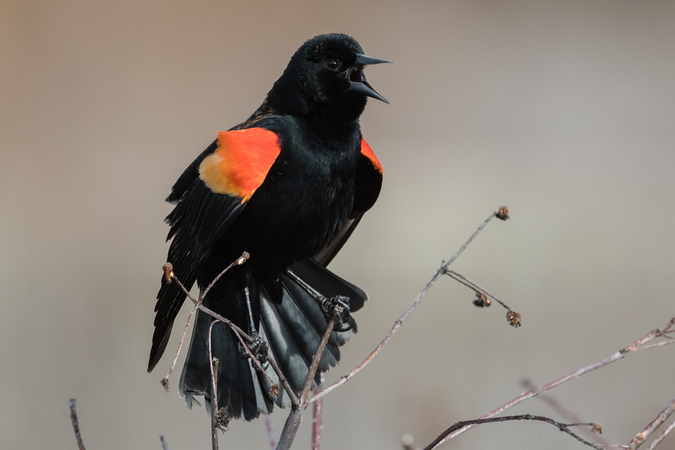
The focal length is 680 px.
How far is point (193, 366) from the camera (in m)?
0.33
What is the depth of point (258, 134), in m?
0.32
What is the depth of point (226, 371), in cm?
34.4
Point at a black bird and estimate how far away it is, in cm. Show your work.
Position in the image: (280, 228)
Edge pixels: (218, 404), (336, 34)
Span in pixels = sqrt((336 - 218)**2 + (404 - 34)**2) = 388 px
Real span ~ 19.0 cm
Distance = focal length * real span / span in pixels = 680 * 19.0 / 388 = 33.3 cm
